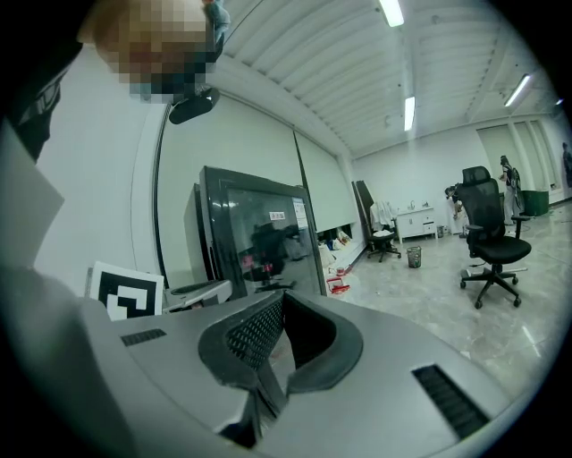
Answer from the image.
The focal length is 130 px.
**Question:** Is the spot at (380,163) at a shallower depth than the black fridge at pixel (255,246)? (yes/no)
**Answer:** no

